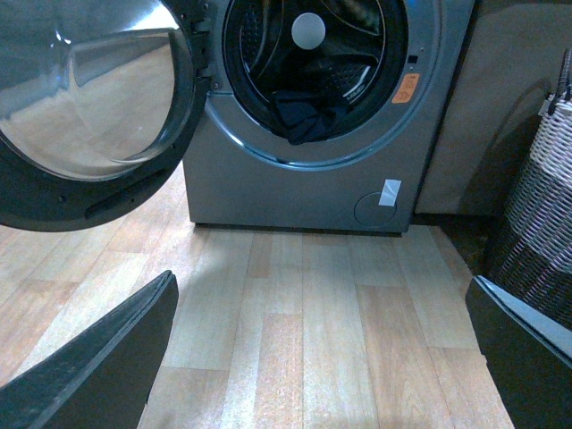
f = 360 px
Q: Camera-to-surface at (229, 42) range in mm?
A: 774 millimetres.
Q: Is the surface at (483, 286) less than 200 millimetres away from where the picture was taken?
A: Yes.
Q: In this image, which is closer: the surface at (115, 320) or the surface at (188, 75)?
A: The surface at (115, 320).
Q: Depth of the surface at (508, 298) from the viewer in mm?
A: 87 millimetres.
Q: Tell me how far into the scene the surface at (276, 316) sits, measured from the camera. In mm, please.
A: 784 millimetres.
